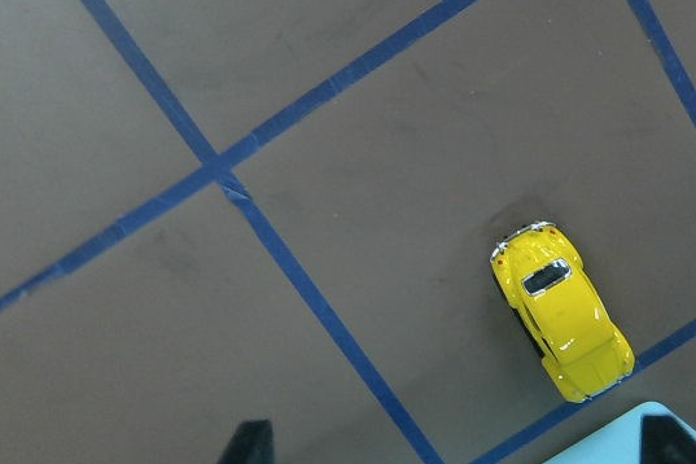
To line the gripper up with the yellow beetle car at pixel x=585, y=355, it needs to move 0.083 meters to the right.
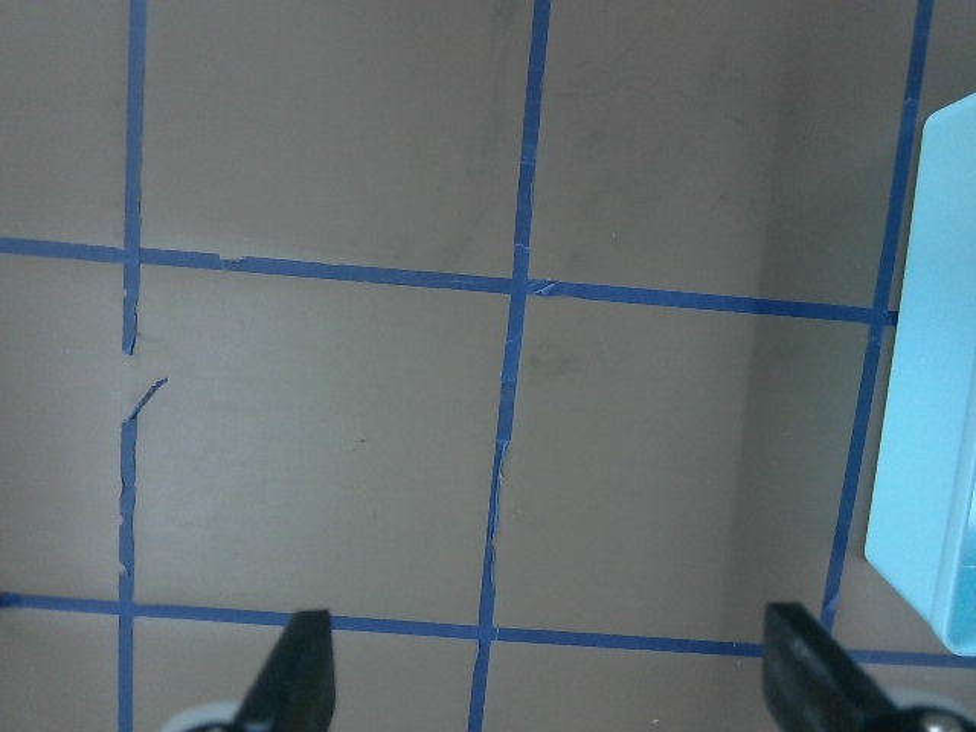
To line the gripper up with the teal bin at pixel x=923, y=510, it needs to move 0.246 meters to the right.
